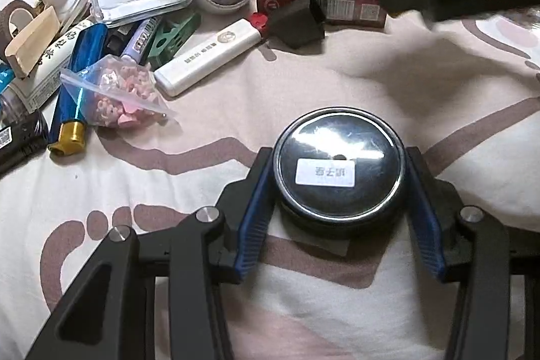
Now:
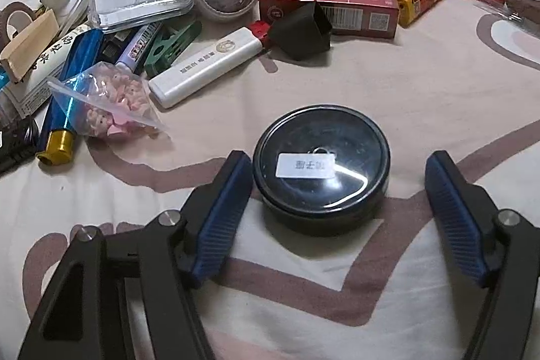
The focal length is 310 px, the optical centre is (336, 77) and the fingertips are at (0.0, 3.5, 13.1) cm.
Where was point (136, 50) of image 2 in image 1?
[140, 43]
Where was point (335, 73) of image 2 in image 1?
[331, 61]
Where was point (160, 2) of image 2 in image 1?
out of view
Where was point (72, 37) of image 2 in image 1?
[76, 32]
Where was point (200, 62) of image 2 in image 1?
[203, 52]
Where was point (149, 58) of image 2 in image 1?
[152, 50]
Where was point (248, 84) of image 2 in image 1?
[249, 72]
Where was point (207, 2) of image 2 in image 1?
out of view
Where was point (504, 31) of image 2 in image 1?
[489, 20]
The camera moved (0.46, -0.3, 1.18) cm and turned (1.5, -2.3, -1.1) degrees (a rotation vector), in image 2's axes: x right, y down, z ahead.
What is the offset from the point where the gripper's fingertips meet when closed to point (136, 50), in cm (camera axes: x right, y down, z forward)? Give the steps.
Same point in image 1: (140, 43)
Lens distortion: noticeable, but triangulation still works here
With the camera's turn undone = (140, 43) rotated by (-1.5, 2.3, 1.1) degrees = (158, 48)
Parallax in x = 158 − 136 = 22 px
Pixels from centre = 158 − 336 = -178 px
Depth = (focal length × move right − pixels from centre × move ahead) ÷ parallax = (310 × 0.46 − (-178) × 1.18) ÷ 22 = (142.6 − (-210.04)) ÷ 22 = 352.64 ÷ 22 = 16.0 cm
Right of the camera ≈ -12.2 cm
Down from the camera ≈ -1.7 cm
Offset = (right, down, depth) − fingertips = (-12.2, -1.7, 16.0) − (0.0, 3.5, 13.1) = (-12.2, -5.2, 2.9) cm
Between the fingers? no
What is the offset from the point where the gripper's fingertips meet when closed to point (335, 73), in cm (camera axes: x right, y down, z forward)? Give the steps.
Same point in image 1: (331, 61)
Lens distortion: small
With the camera's turn undone = (331, 61) rotated by (-1.5, 2.3, 1.1) degrees = (344, 69)
Parallax in x = 344 − 335 = 9 px, too small to triangulate
Depth ≈ 16.3 cm
Right of the camera = (x − centre x) × depth ÷ focal length = (335 − 336) × 16.3 ÷ 310 = -0.1 cm
Down from the camera = (y − centre y) × depth ÷ focal length = (73 − 77) × 16.3 ÷ 310 = -0.2 cm
Offset = (right, down, depth) − fingertips = (-0.1, -0.2, 16.3) − (0.0, 3.5, 13.1) = (-0.1, -3.7, 3.2) cm
Between the fingers? no
